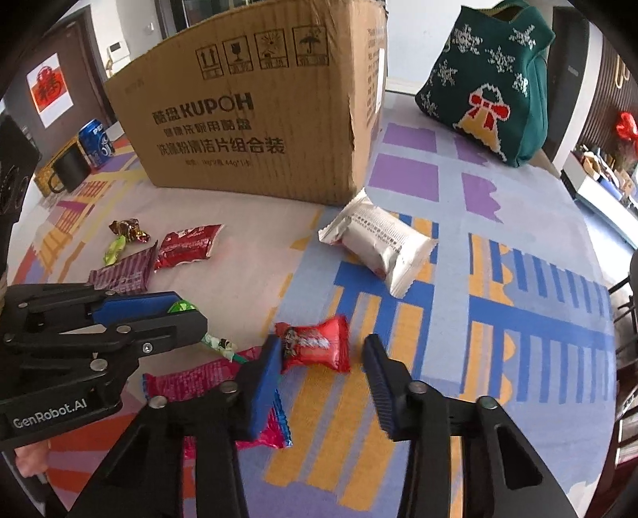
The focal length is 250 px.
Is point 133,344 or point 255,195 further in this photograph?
point 255,195

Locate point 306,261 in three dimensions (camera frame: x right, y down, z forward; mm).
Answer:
(-10, -8, 159)

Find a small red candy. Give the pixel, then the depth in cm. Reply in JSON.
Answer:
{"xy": [315, 349], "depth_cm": 11.3}

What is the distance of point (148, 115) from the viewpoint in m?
0.133

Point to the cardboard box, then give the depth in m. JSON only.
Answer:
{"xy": [255, 112], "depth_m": 0.123}

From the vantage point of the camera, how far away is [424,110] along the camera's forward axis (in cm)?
27.6

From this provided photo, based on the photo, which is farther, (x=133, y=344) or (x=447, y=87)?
(x=447, y=87)

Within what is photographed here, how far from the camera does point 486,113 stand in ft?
0.597

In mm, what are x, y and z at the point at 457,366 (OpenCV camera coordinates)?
(76, 52, 117)

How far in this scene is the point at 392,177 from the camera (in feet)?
0.661

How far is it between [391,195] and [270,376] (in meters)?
0.162

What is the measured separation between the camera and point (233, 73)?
0.326ft

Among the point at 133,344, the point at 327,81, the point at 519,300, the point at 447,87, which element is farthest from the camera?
the point at 447,87

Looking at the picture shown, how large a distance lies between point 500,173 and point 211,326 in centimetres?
31.5

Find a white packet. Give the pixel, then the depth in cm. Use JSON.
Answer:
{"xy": [379, 245], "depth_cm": 13.3}

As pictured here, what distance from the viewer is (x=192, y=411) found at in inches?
2.52

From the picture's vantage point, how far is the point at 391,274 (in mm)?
133

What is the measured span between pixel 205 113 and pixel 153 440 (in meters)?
0.182

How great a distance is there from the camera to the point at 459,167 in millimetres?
210

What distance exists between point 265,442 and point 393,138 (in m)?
0.297
